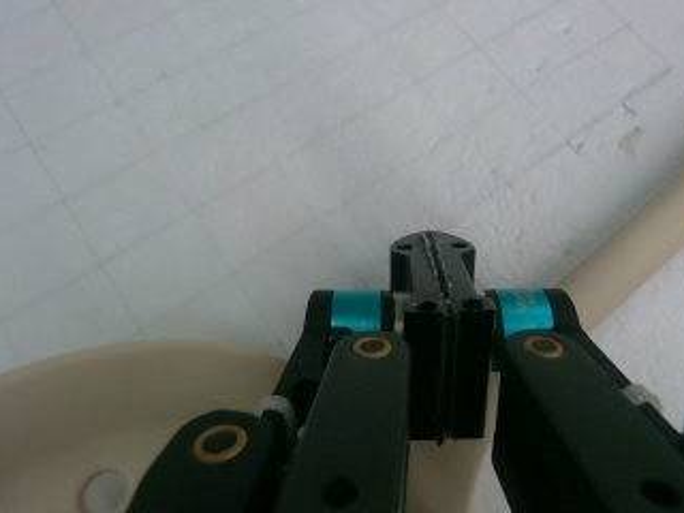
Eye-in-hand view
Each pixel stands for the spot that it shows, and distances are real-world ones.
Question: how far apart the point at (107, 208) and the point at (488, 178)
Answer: About 97 mm.

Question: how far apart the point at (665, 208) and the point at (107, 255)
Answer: About 141 mm.

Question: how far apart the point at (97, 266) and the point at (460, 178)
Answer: About 92 mm.

